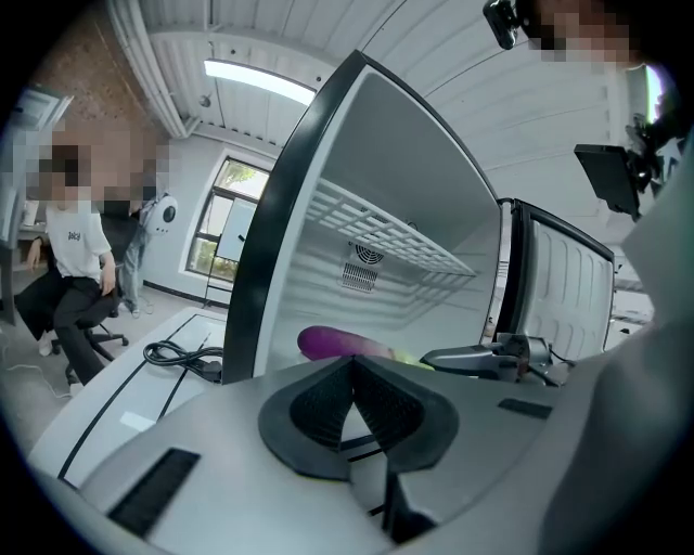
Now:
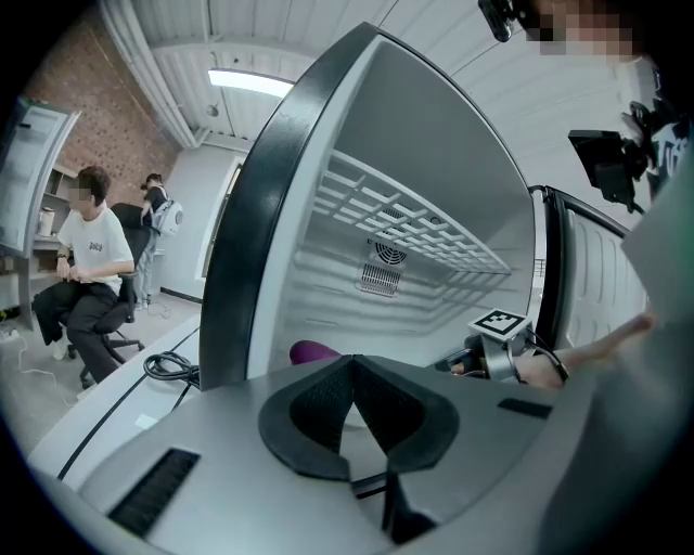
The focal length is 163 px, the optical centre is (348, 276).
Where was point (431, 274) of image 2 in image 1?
[405, 274]
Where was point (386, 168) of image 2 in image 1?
[368, 179]
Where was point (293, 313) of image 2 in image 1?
[284, 305]
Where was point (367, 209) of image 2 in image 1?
[347, 219]
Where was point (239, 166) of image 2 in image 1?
[227, 158]
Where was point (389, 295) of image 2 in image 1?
[367, 291]
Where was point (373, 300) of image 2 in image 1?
[353, 295]
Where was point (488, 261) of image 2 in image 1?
[454, 264]
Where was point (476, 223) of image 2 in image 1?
[446, 231]
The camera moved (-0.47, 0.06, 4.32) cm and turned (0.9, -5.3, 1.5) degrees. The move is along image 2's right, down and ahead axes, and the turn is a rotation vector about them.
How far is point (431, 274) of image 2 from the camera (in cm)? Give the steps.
In image 1: (405, 274)
Lens distortion: small
Without the rotation = (405, 274) rotated by (-0.9, 5.3, -1.5) degrees = (422, 275)
Disparity in x = 422 - 431 = -9 px, too small to triangulate
Depth: about 37.6 cm
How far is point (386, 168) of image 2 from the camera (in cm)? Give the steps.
In image 1: (368, 179)
Lens distortion: too large to triangulate
Depth: about 26.3 cm
